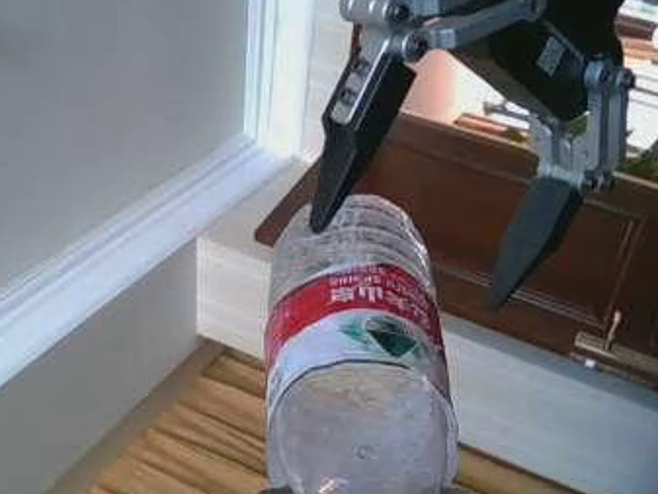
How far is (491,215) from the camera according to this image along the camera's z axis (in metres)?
2.270

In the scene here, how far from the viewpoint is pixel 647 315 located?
2.035 m

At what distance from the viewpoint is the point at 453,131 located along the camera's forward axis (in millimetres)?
2292

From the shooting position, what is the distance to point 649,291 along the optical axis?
2.025 meters
